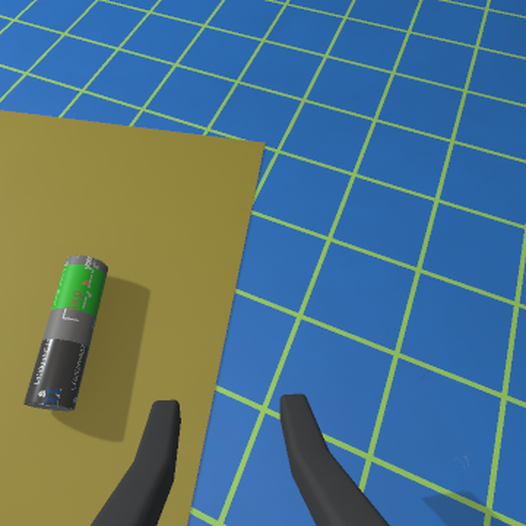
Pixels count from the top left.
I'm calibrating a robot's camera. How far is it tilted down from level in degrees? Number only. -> 63
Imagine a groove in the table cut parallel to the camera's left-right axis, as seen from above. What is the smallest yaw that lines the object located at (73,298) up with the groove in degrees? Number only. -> 88
